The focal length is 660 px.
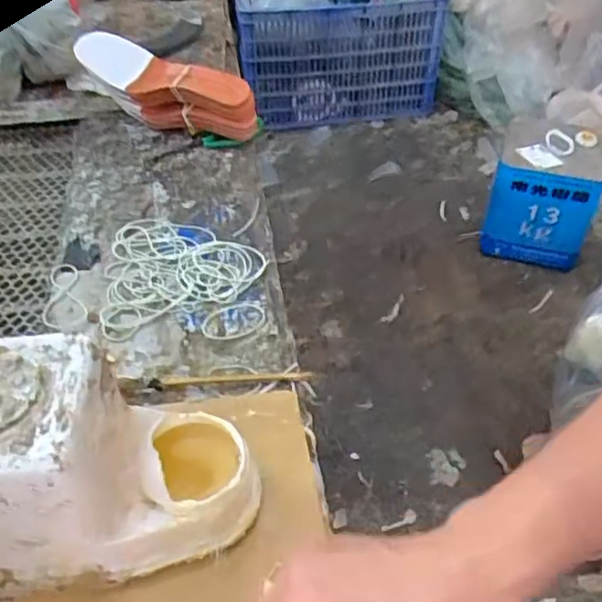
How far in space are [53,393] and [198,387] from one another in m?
0.23

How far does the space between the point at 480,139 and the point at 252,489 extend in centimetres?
211.8

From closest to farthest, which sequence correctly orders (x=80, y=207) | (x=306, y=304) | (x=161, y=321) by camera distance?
1. (x=161, y=321)
2. (x=80, y=207)
3. (x=306, y=304)

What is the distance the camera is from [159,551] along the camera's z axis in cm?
40.0

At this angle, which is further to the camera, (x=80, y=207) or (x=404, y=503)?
(x=404, y=503)

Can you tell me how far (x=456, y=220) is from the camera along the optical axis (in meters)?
1.96

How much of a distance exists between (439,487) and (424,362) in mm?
333

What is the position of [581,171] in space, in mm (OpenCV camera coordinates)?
(693, -320, 1629)

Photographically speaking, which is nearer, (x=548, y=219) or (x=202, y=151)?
(x=202, y=151)

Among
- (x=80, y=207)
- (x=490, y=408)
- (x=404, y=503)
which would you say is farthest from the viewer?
(x=490, y=408)

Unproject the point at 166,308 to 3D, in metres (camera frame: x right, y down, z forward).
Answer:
(-0.136, 0.008, 0.663)

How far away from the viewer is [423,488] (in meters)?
1.32

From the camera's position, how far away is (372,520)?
126.8 cm

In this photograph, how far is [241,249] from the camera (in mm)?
735

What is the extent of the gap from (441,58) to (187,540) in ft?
6.50

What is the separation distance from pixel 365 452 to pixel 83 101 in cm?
86.4

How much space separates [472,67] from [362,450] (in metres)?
1.27

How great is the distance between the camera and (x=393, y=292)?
5.960ft

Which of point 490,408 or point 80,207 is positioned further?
point 490,408

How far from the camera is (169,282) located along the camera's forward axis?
0.68 metres

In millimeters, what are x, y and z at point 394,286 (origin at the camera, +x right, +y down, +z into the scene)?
(259, -39, 1821)

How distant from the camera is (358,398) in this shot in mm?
1457

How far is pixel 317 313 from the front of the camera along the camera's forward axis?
1.66 metres
